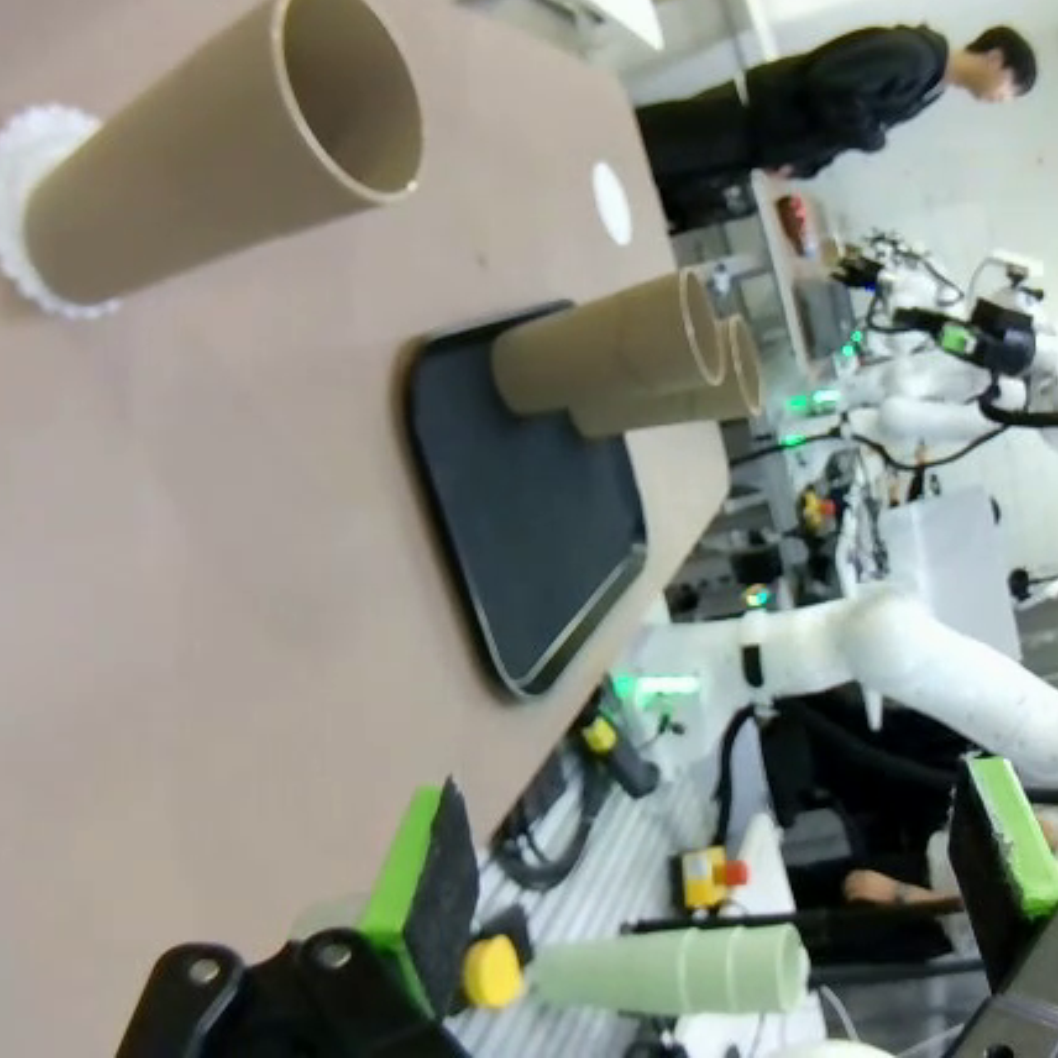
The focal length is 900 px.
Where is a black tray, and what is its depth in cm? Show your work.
Position in the image: (535, 503)
Endpoints: (477, 328), (582, 644)
Size in the image = sqrt((582 - 477)**2 + (644 - 328)**2) = 333 px
Real size ~ 25.9 cm
Distance = focal length * real size / size in the image = 900 * 25.9 / 333 = 70.0 cm
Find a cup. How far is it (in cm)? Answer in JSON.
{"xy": [283, 129], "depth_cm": 24.3}
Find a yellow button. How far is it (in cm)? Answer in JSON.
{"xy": [490, 972], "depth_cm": 67.8}
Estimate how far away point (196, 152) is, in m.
0.253
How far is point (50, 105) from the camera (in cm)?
31.0
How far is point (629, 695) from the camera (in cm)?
109.2
